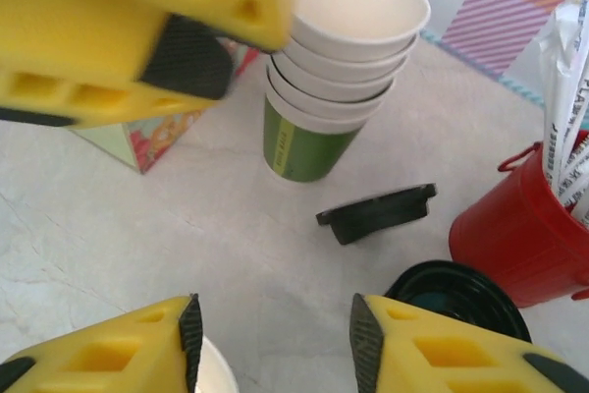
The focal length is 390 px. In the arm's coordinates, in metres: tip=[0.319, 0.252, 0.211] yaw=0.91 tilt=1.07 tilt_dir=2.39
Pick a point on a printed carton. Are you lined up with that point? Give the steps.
Printed carton: pixel (148, 135)
Spot straight below the gripper: (228, 391)
Error right in the image ~ -0.077 m
Error up in the image ~ 0.174 m
Image right, in the arm's axes = (cos(yaw), sin(yaw)) = (cos(0.91), sin(0.91)) = (0.614, 0.790)
Image up, in the arm's axes = (-sin(yaw), cos(yaw)) = (-0.790, 0.614)
Move = error right * image right + error up * image up = -0.077 * (0.614, 0.790) + 0.174 * (-0.790, 0.614) = (-0.185, 0.046) m
New position = tip + move = (0.319, 0.252) + (-0.185, 0.046) = (0.134, 0.298) m
Length of the move = sqrt((-0.185)**2 + 0.046**2) = 0.191 m
Lined up (within 0.02 m)? 0.191 >= 0.02, so no
